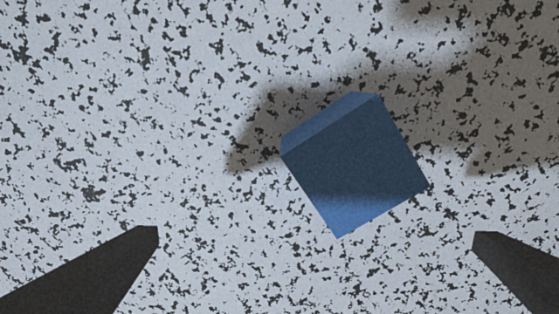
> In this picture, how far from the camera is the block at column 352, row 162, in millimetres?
93 millimetres
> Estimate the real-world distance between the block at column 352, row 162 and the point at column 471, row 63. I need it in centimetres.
7.7 centimetres
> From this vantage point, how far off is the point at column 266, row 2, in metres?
0.115 metres
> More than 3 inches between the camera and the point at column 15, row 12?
yes
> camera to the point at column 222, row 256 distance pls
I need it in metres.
0.146 metres
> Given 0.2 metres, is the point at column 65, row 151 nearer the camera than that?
yes
